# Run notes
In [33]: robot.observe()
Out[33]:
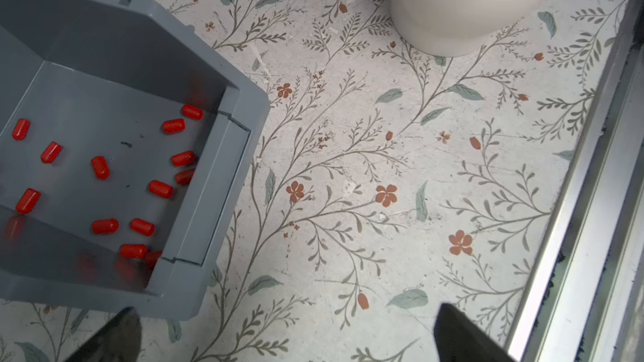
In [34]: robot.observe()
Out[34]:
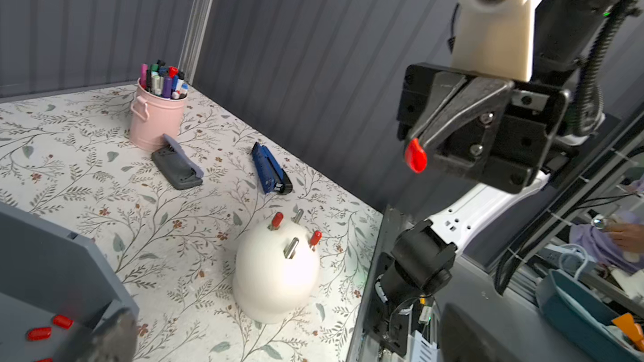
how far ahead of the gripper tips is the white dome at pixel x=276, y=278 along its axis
20.5 centimeters
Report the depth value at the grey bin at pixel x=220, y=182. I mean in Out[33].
19.9 centimeters
